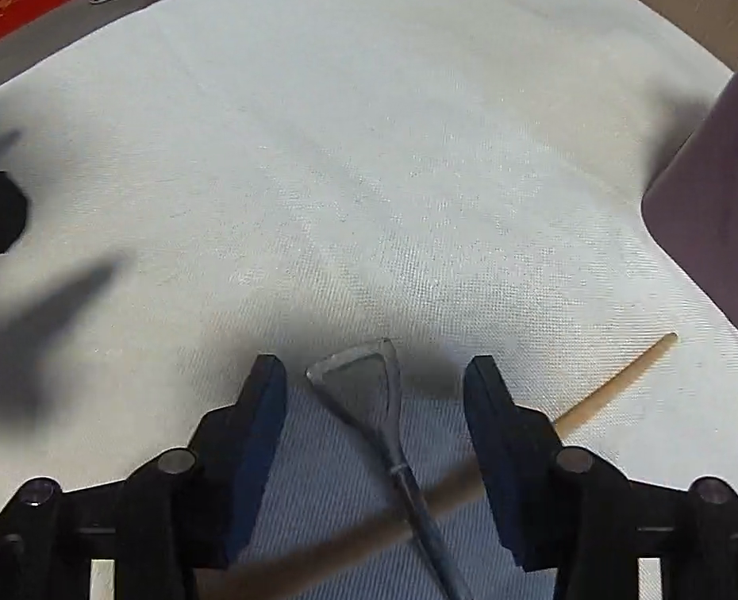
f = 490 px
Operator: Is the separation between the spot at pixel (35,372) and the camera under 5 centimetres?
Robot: nope
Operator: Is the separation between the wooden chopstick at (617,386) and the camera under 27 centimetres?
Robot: yep
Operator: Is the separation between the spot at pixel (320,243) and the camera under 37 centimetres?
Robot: yep
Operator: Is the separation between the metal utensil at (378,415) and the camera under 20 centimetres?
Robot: yep
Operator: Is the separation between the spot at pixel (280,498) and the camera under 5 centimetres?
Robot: nope
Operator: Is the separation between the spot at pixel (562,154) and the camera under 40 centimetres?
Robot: yep
